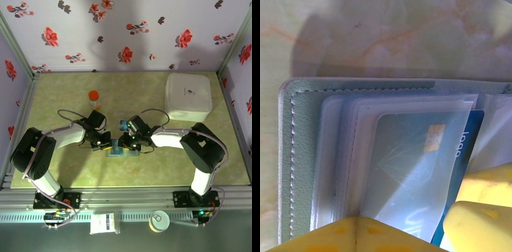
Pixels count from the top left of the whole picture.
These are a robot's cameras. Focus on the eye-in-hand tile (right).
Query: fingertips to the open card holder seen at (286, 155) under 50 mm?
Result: yes
